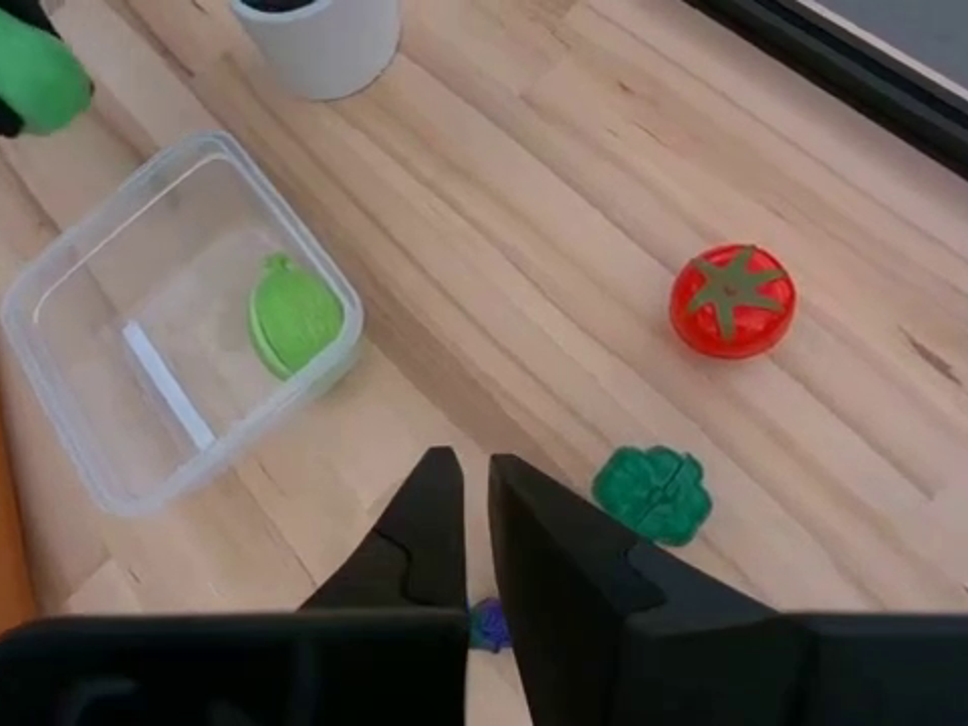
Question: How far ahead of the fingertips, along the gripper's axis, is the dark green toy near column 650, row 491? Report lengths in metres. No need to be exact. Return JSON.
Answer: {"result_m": 0.15}

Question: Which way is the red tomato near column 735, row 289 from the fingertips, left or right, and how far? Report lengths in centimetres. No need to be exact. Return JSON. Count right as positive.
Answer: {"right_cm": 14}

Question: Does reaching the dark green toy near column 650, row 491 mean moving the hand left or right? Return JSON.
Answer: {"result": "right"}

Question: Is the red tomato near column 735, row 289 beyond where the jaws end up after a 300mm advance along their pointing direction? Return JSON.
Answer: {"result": false}

